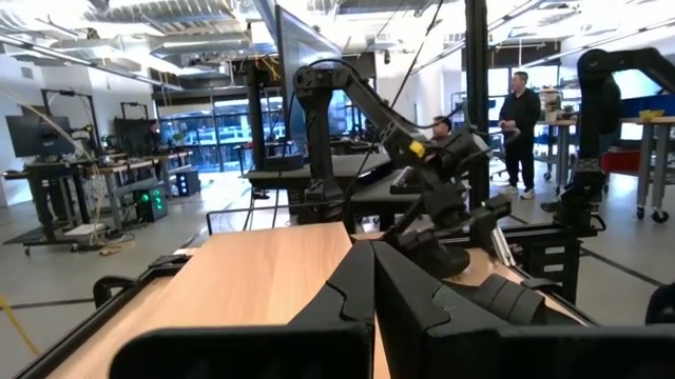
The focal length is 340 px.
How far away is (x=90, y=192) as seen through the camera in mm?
3890

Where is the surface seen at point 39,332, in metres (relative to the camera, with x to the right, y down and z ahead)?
(-1.899, 0.878, 2.136)

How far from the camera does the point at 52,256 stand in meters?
3.448

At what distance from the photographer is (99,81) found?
4.947m

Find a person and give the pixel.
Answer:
[519, 111]

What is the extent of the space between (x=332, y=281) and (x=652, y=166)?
15.060 ft

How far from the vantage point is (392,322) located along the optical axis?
8.0cm

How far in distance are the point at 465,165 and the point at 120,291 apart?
2.187 feet

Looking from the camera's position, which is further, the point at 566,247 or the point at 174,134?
the point at 174,134

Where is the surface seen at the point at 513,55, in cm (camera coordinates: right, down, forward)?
(250.3, -200.4, 491.5)

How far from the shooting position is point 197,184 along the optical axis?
17.353 feet

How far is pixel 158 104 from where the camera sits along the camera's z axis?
5.310 m

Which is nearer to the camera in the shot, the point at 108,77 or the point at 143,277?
the point at 143,277

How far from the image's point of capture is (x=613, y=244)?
277.9 centimetres

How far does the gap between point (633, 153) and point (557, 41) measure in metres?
2.068

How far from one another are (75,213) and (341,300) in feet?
16.037

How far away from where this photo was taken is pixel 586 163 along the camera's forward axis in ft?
2.463

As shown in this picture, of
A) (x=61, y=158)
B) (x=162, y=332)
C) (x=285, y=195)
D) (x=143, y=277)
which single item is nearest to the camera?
(x=162, y=332)
